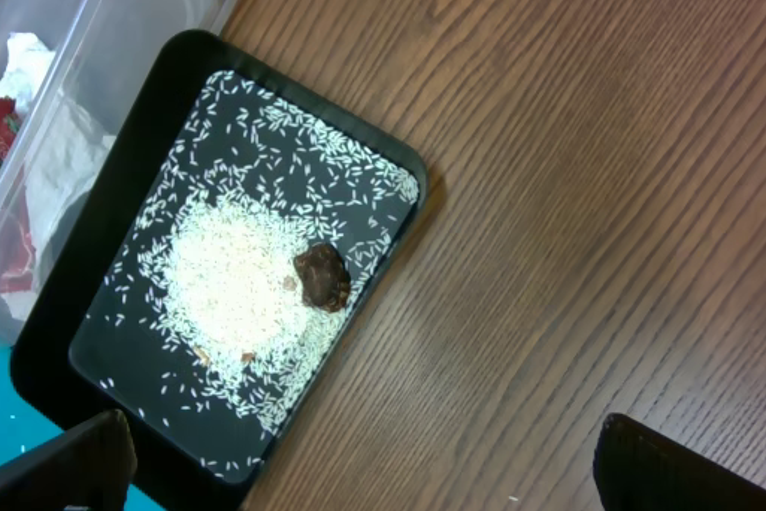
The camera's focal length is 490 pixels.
[request] Do I correct left or right to get aligned with the black tray at <72, 324>?
[reply] left
[request] Work out how far the black tray at <72, 324> is from the camera's viewpoint.
[reply] roughly 35.2 centimeters
